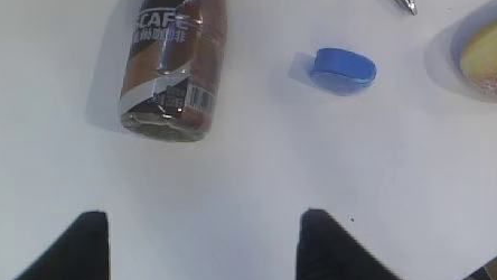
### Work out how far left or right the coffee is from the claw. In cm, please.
1.4 cm left

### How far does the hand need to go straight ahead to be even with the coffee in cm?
21.6 cm

